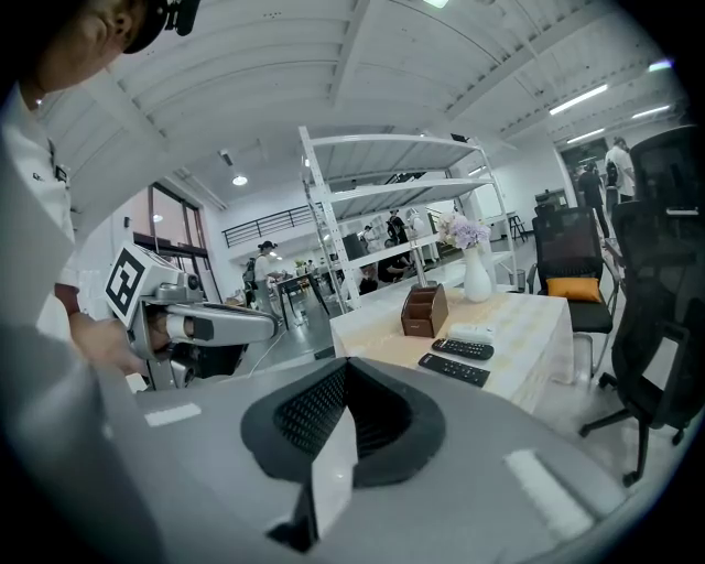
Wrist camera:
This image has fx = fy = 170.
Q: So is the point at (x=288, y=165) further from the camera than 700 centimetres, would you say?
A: No
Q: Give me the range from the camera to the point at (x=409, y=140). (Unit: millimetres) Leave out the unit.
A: 1097
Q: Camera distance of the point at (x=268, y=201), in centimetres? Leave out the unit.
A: 579.1
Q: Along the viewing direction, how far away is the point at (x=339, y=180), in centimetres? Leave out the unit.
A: 152.5
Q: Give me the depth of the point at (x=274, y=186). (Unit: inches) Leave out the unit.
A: 222.9
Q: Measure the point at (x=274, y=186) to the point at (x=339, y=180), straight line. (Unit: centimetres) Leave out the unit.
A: 557.9
